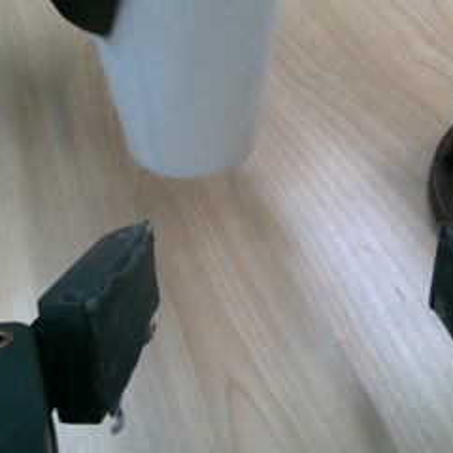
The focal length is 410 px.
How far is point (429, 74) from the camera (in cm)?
24.0
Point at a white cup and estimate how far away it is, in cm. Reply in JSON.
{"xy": [185, 51], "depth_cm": 11.5}
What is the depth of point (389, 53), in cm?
25.4
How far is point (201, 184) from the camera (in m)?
0.223
